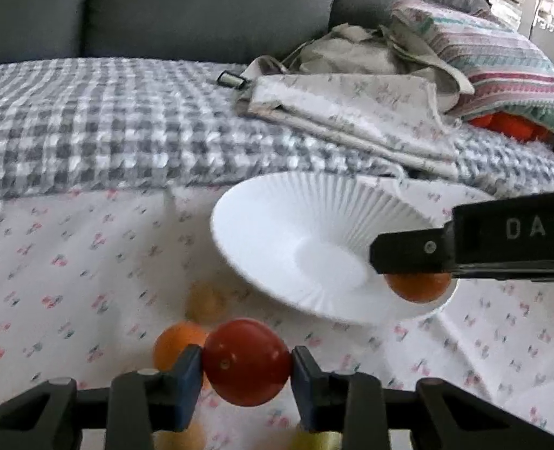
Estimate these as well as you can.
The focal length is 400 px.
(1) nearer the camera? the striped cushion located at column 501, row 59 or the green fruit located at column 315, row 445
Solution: green fruit
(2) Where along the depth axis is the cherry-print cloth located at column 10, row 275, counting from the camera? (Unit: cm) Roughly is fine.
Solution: 28
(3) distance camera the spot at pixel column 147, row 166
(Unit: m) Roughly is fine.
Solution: 0.42
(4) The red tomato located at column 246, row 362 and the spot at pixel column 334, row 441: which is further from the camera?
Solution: spot at pixel column 334, row 441
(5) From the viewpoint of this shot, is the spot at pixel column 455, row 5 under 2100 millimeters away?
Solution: Yes
